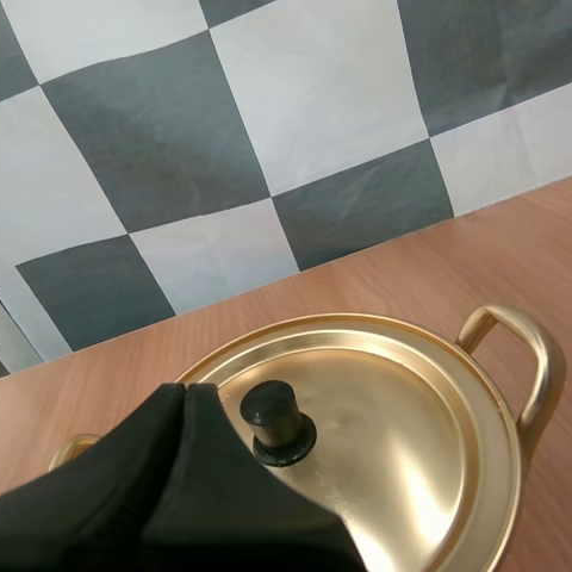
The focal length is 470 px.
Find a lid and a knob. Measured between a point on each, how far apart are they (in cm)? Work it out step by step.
Lid: at (409, 452), depth ≈ 17.8 cm
Knob: at (284, 431), depth ≈ 18.1 cm
Difference across the image ≈ 4.9 cm
Depth difference = 18.1 - 17.8 = 0.3 cm
Total distance = √(difference across the image² + depth difference²) = √(4.9² + 0.3²) = 4.9 cm
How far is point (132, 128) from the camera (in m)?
0.427
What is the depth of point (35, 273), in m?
0.532
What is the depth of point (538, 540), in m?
0.195
